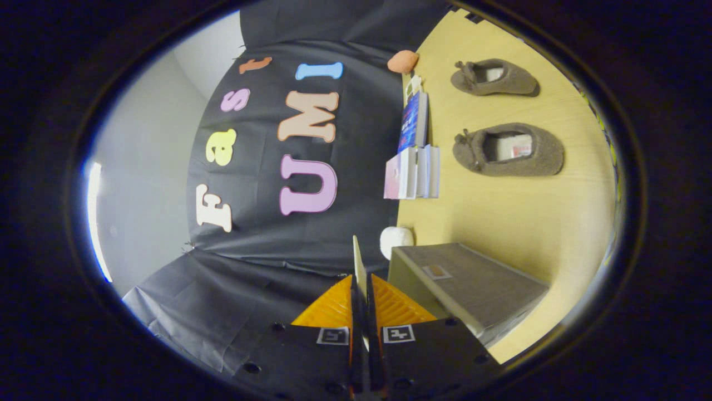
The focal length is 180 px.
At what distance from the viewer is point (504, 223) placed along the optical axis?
249mm

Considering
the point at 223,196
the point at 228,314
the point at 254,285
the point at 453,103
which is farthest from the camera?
the point at 223,196

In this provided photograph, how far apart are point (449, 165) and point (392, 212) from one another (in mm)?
566

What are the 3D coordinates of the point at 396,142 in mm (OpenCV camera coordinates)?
(203, -409, 932)

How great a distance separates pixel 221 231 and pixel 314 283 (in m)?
0.68

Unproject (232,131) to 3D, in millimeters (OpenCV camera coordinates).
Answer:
(-771, -530, 808)

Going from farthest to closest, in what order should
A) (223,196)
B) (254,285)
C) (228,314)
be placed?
(223,196) → (254,285) → (228,314)

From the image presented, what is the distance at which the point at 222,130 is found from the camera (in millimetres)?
797

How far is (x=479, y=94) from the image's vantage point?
0.876 ft

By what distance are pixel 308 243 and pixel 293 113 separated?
0.84 metres

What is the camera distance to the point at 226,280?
0.66 meters

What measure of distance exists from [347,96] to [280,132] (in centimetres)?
44.4

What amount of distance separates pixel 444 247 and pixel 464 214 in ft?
0.34

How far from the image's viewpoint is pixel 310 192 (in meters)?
0.92

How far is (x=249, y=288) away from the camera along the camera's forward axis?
669mm

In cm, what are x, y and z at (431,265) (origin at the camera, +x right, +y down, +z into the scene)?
(10.8, 9.9, 24.6)

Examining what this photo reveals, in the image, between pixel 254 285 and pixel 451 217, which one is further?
pixel 254 285

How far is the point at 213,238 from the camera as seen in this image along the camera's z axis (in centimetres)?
88.4

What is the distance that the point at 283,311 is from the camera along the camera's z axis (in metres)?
0.59

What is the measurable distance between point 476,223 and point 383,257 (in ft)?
2.44

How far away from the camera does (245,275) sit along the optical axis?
753 millimetres

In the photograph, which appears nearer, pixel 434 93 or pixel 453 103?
pixel 453 103
